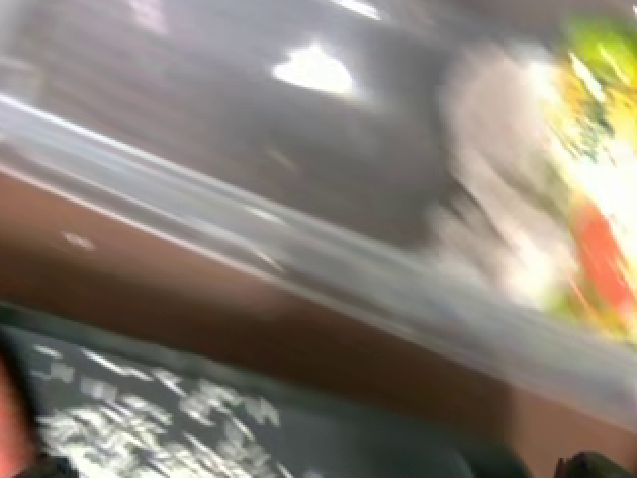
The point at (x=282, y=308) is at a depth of 27.2 centimeters.
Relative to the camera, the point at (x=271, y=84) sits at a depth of 28.9 centimeters.
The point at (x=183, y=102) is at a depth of 28.5 centimeters.
